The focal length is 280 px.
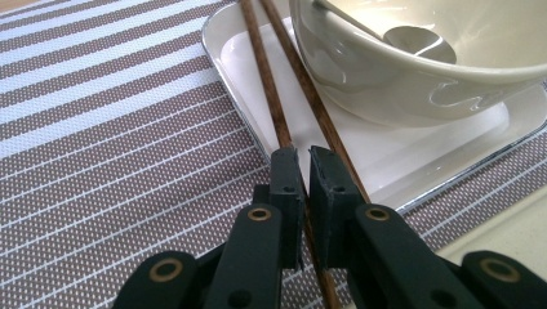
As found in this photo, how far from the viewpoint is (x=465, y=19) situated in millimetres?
153

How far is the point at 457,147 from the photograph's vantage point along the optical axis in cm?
14.6

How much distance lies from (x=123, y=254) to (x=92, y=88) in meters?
0.101

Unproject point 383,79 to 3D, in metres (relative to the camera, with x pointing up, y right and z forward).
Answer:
(0.026, 0.038, 0.097)

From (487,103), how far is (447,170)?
0.044 m

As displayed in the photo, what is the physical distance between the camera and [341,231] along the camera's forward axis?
0.076 meters

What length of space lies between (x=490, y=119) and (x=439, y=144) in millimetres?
36

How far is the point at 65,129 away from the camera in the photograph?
14.9 cm

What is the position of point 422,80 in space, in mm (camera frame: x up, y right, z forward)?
(24, 48, 90)

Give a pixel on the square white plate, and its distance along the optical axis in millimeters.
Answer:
[413,168], 140 millimeters

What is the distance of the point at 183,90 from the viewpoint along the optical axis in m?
0.162

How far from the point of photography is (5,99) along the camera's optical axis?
15.7cm

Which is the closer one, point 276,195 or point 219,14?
point 276,195

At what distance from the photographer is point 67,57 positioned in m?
0.173

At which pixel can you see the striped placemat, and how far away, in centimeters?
(110, 135), 14.7 centimeters

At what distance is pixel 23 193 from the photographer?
0.432 ft

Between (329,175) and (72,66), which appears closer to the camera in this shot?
(329,175)

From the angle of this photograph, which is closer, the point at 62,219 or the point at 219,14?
the point at 62,219

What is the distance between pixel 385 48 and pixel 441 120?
0.052m

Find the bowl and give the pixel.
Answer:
(413, 71)

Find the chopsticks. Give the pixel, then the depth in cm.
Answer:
[275,107], 15.4 cm
